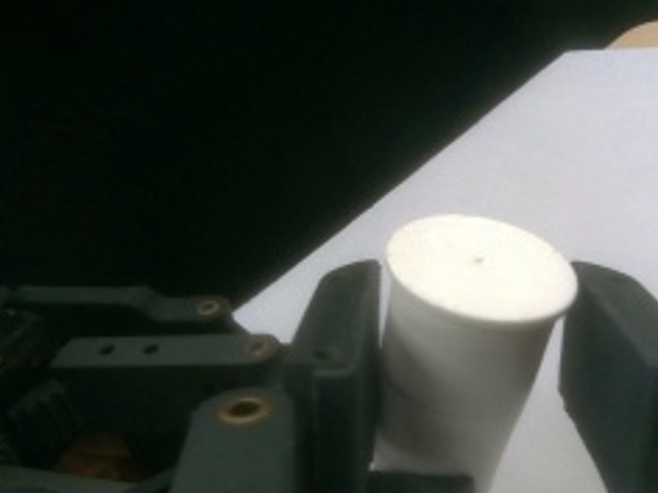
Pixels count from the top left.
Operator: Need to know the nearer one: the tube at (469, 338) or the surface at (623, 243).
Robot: the tube at (469, 338)
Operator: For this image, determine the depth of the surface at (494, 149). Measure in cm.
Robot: approx. 46.4 cm
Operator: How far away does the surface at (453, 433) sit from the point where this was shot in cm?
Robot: approx. 8.8 cm
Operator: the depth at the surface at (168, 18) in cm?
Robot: approx. 88.0 cm
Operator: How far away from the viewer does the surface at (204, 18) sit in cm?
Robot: approx. 89.5 cm
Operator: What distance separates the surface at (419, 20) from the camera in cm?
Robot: approx. 102.6 cm
